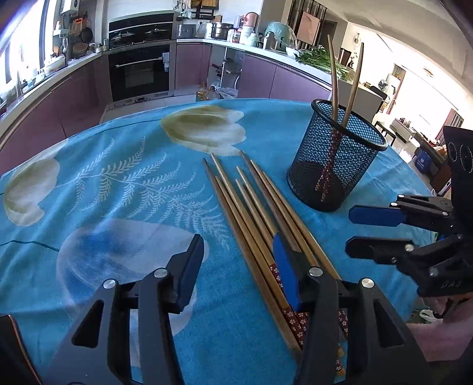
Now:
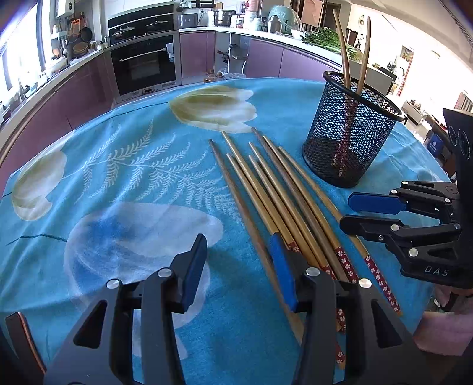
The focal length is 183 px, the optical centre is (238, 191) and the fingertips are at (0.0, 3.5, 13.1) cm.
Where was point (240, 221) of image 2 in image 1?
[225, 243]
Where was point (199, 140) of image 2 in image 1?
[189, 161]
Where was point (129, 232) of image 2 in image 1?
[120, 248]
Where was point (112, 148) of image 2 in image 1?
[105, 163]
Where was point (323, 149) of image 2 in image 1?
[308, 173]
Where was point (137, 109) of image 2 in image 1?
[130, 124]
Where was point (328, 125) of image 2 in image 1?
[314, 150]
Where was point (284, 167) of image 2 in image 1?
[269, 191]
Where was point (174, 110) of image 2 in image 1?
[166, 128]
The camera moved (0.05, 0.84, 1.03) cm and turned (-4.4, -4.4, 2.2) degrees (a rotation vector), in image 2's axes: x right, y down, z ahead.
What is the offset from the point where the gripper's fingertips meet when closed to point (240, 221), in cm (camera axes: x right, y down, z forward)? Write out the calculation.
In image 1: (225, 243)
Lens distortion: small
With the camera's turn undone = (225, 243) rotated by (4.4, 4.4, -2.2) degrees = (241, 228)
Disparity in y = 228 - 221 = 7 px, too small to triangulate
Depth by eye ≈ 14.3 cm
Right of the camera = (x - centre x) × depth / focal length = (240 - 238) × 14.3 / 183 = 0.2 cm
Down from the camera = (y - centre y) × depth / focal length = (221 - 191) × 14.3 / 183 = 2.3 cm
Offset = (right, down, depth) - fingertips = (0.2, 2.3, 14.3) - (0.0, 3.5, 13.1) = (0.2, -1.2, 1.2) cm
If I closed now, would that point be between the fingertips? maybe
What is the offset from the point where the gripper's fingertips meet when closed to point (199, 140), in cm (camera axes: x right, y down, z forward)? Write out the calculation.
In image 1: (189, 161)
Lens distortion: small
With the camera's turn undone = (189, 161) rotated by (4.4, 4.4, -2.2) degrees = (202, 149)
Disparity in y = 149 - 140 = 9 px, too small to triangulate
Depth by eye ≈ 19.8 cm
Right of the camera ≈ -4.4 cm
Down from the camera ≈ -5.8 cm
Offset = (right, down, depth) - fingertips = (-4.4, -5.8, 19.8) - (0.0, 3.5, 13.1) = (-4.4, -9.3, 6.7) cm
If I closed now, would that point be between the fingertips? no
